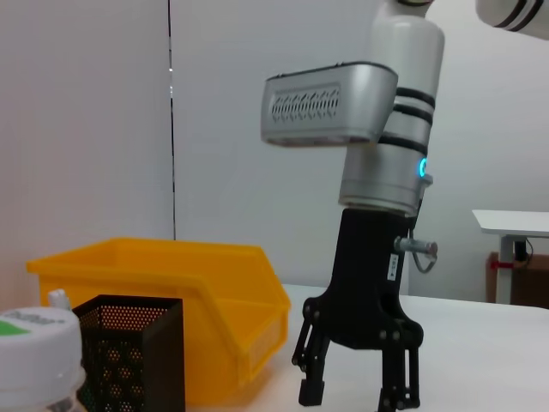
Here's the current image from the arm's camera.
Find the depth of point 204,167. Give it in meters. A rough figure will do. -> 0.89 m.
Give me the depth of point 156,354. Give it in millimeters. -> 355 mm.
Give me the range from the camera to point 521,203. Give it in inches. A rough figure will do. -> 98 in.
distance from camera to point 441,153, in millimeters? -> 2565 mm.
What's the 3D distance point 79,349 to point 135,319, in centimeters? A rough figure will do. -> 27 cm.
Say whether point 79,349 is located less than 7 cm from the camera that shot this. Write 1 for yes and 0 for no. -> 0
